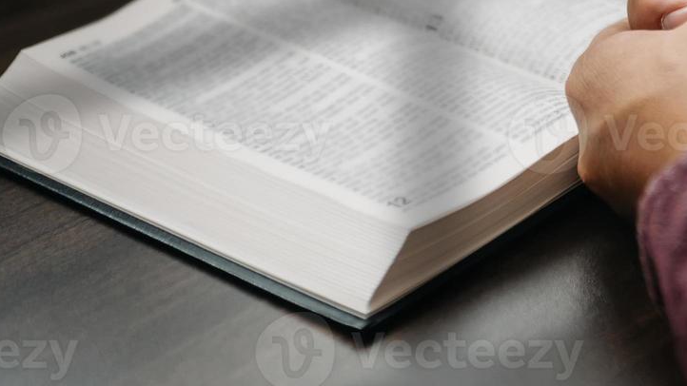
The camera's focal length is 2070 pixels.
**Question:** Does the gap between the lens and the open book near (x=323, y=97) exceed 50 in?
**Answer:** nope

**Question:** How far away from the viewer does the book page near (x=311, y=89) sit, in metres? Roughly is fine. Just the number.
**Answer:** 0.77

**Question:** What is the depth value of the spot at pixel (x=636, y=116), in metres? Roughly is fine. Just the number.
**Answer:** 0.69

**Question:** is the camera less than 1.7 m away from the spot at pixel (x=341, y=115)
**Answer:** yep

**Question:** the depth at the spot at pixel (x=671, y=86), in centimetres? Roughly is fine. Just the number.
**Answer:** 69

